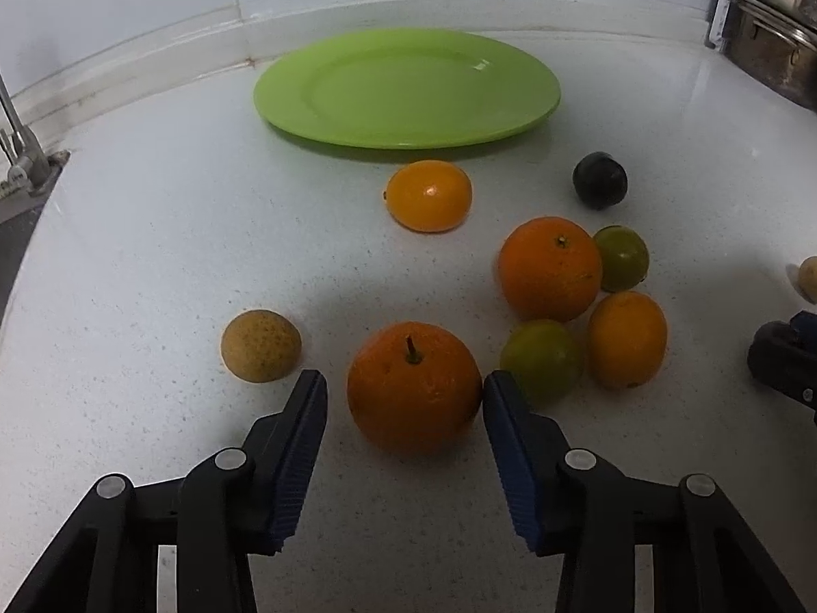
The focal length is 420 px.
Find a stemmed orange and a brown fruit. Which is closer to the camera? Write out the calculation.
Stemmed orange: pixel (413, 388), depth ~ 10.3 cm
Brown fruit: pixel (261, 354), depth ~ 13.0 cm
Depths: 10.3 < 13.0
Closer: stemmed orange
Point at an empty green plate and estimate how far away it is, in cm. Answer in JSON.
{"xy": [410, 83], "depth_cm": 28.9}
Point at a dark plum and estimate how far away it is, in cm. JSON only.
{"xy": [599, 179], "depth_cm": 18.9}
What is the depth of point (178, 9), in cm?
29.7
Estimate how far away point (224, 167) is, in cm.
23.3
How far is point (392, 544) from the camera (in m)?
0.106
